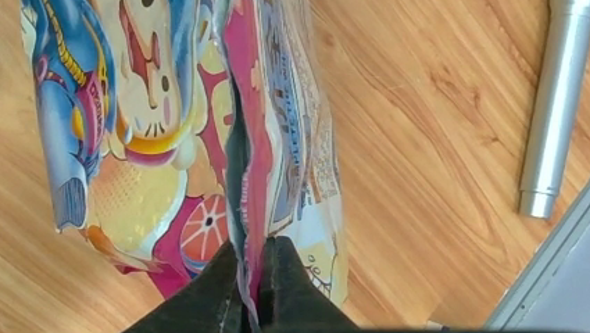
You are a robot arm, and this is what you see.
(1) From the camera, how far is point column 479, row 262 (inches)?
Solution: 20
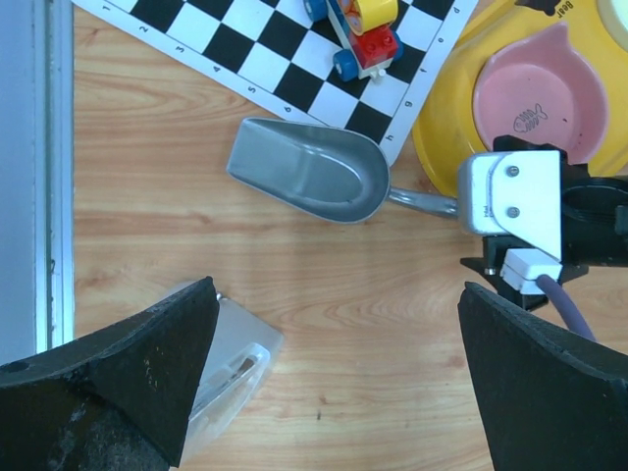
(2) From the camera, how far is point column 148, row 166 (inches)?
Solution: 15
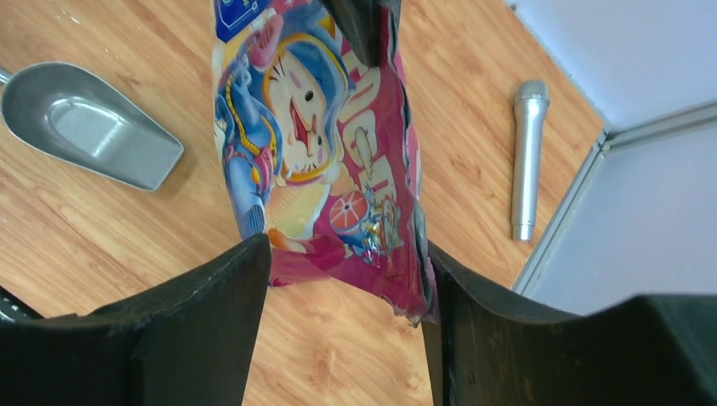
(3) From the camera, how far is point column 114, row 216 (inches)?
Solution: 14
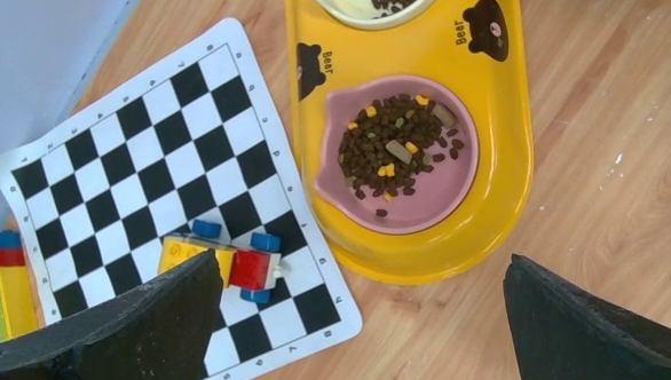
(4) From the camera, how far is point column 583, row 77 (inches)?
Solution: 16
